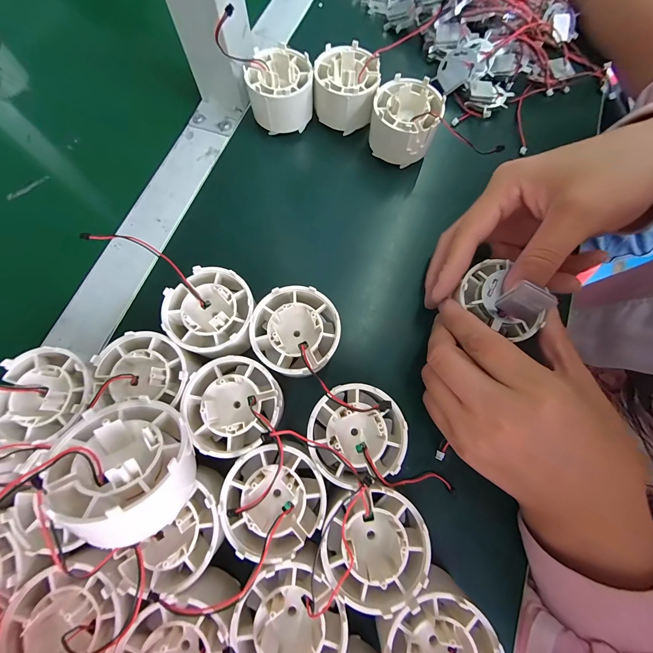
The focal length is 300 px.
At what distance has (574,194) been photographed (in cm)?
14.4

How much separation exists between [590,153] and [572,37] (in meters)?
0.25

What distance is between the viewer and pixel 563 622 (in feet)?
0.51

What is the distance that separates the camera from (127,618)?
130 millimetres

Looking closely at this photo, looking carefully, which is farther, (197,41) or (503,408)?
(197,41)

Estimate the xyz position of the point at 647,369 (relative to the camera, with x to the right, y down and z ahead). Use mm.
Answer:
(199, 27, 184)

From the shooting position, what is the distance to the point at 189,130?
256mm

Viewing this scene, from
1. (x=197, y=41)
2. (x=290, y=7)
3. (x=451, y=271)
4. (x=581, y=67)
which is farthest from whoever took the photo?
(x=290, y=7)

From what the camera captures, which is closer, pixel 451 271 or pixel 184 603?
pixel 184 603

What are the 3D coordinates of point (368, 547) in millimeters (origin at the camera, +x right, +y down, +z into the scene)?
(22, 113, 151)

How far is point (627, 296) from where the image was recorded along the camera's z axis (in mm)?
227

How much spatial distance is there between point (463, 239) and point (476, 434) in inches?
4.30

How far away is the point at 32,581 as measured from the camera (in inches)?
5.35

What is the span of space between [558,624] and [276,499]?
162 mm

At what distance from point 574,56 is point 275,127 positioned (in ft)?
0.95

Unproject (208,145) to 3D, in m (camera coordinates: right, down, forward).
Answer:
(-0.100, -0.153, 0.251)

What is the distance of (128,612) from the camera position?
13.2cm

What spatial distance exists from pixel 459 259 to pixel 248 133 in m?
0.20

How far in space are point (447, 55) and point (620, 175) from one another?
0.22m

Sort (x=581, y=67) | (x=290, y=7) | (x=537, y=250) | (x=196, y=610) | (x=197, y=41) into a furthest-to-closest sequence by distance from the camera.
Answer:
(x=290, y=7), (x=581, y=67), (x=197, y=41), (x=537, y=250), (x=196, y=610)

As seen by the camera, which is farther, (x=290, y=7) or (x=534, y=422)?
(x=290, y=7)

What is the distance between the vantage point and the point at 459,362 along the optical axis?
0.16m

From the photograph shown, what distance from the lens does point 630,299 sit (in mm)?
222
